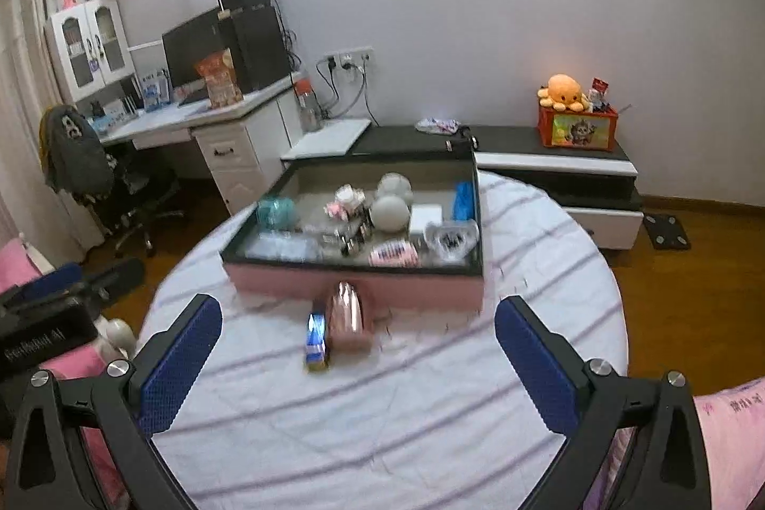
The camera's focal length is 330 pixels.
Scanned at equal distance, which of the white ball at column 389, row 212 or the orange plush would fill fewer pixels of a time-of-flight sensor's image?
The white ball
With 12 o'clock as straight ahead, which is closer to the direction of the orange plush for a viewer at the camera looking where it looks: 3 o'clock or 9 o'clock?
3 o'clock
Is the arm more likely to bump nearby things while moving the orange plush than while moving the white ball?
Yes
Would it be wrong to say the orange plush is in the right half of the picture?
No
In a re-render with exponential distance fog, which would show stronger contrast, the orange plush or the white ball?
The white ball
